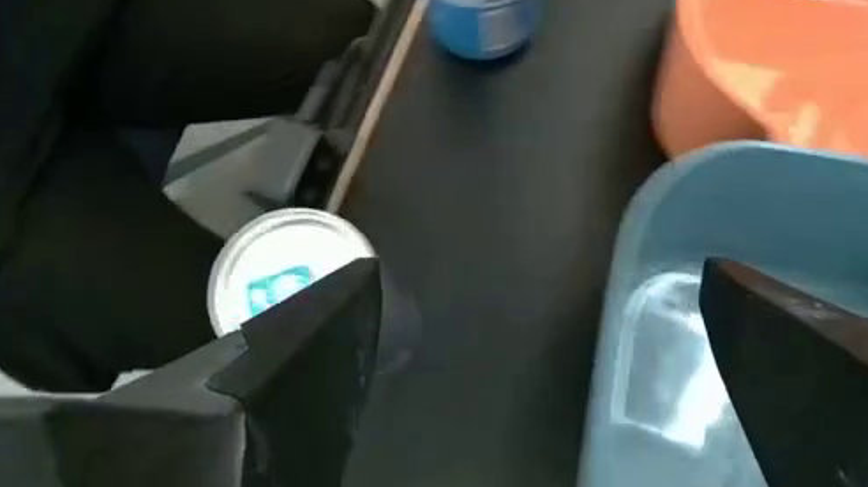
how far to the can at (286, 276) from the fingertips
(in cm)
Close to 10.2 cm.

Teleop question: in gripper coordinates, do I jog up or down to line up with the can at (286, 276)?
It's down in the gripper's frame.

